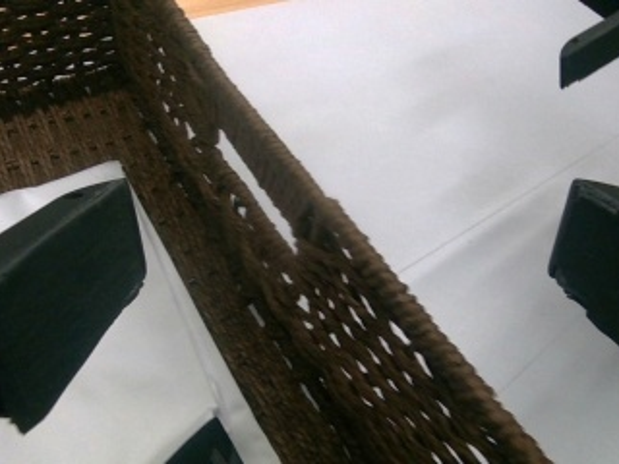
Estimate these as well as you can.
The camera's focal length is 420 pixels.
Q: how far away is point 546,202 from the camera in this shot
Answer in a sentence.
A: The range from the camera to point 546,202 is 34.1 centimetres.
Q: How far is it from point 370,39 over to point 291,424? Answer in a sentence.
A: As the crow flies, point 370,39 to point 291,424 is 36.7 centimetres.
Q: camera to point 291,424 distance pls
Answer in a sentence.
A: Along the camera's viewing axis, point 291,424 is 21.0 centimetres out.
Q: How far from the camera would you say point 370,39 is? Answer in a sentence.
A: Along the camera's viewing axis, point 370,39 is 42.2 centimetres out.
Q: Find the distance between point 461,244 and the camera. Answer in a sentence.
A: From the viewpoint of this photo, point 461,244 is 30.0 centimetres away.
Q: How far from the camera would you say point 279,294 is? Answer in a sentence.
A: The estimated depth of point 279,294 from the camera is 19.7 centimetres.
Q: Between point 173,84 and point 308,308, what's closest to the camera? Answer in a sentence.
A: Point 173,84 and point 308,308 differ in depth, and the closer of them is point 308,308.
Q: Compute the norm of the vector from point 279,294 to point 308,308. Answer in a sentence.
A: Measured point to point, point 279,294 and point 308,308 are 1.7 centimetres apart.
